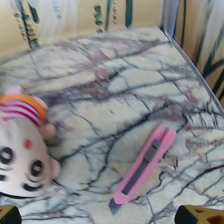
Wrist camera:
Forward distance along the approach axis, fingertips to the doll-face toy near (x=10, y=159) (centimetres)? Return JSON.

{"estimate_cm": 8.7}

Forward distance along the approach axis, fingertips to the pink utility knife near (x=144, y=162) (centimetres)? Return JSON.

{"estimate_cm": 14.2}

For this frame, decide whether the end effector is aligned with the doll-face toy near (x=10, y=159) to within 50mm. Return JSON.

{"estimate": false}

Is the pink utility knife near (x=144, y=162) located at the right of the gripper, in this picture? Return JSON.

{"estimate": true}

